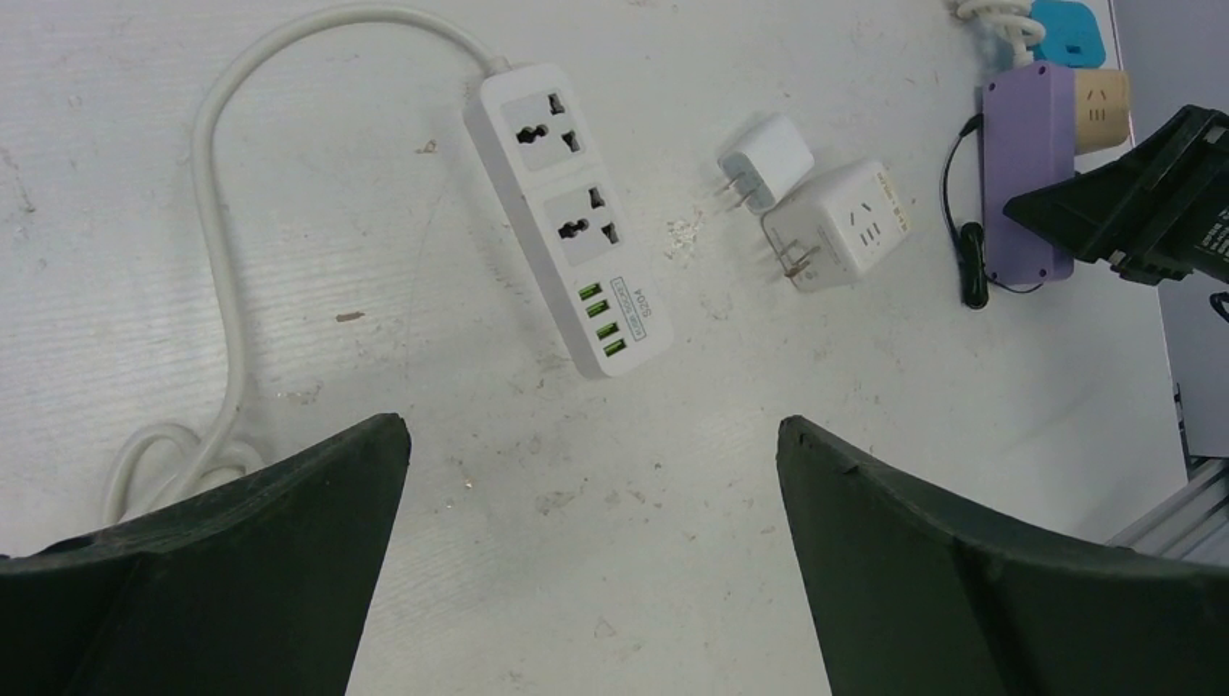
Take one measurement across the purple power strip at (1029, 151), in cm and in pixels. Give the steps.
True span ≈ 15.8 cm
Edge pixels: (1028, 66), (1031, 283)
Apparent span = sqrt((1031 - 1028)^2 + (283 - 66)^2) = 217 px
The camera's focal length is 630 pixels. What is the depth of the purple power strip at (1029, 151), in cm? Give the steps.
Depth = focal length * true span / apparent span = 630 * 15.8 / 217 = 45.9 cm
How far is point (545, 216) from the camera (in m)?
0.306
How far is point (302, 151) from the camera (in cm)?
28.8
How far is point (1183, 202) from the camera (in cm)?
36.8
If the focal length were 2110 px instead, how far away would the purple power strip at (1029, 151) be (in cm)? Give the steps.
Depth = focal length * true span / apparent span = 2110 * 15.8 / 217 = 153.6 cm
